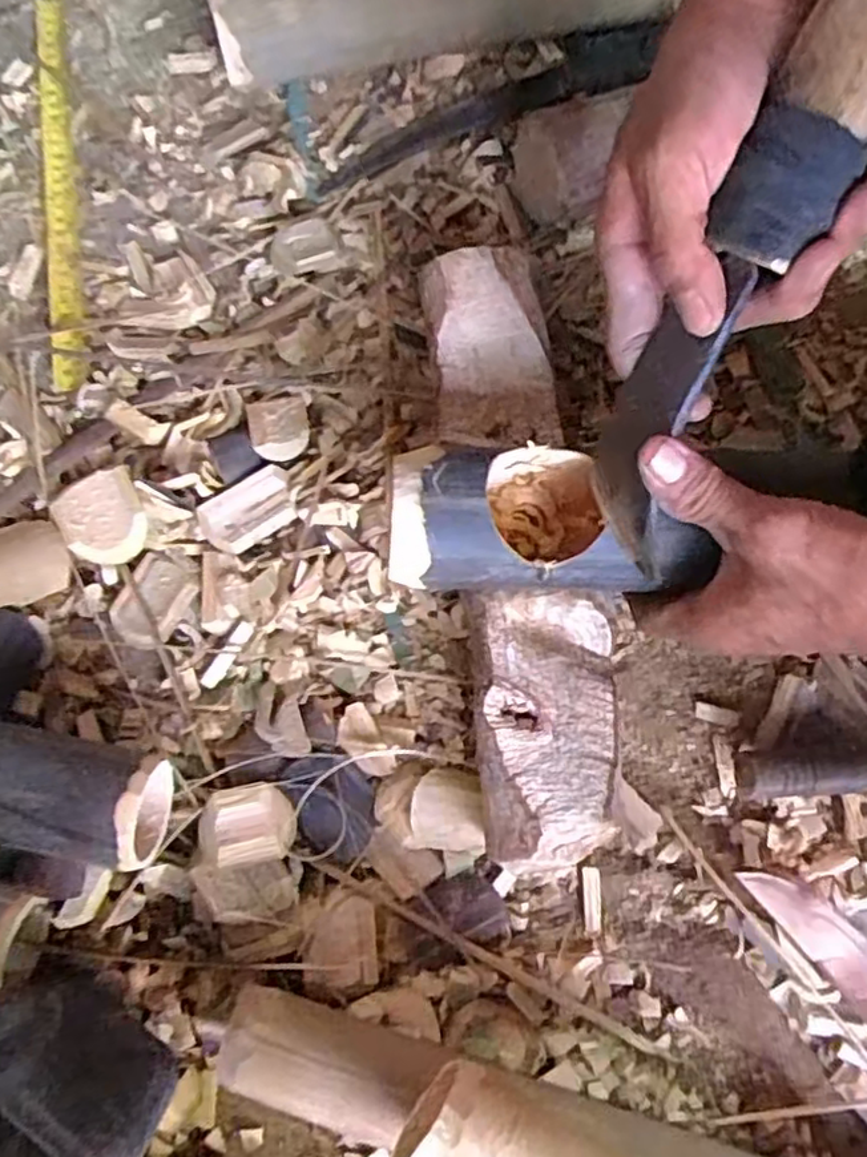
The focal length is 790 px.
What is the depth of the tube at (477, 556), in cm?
38.7
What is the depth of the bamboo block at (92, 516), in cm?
46.5
